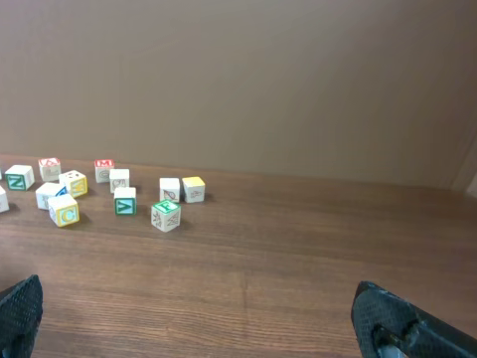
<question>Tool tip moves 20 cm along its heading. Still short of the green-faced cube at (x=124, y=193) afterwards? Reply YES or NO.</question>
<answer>YES.</answer>
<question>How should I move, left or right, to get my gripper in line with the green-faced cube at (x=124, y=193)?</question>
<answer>Left.</answer>
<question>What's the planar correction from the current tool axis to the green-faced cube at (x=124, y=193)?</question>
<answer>Left: 10.8 cm / down: 14.4 cm.</answer>
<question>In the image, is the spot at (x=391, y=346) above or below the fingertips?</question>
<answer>Below.</answer>
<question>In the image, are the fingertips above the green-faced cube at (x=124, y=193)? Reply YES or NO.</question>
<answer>NO.</answer>
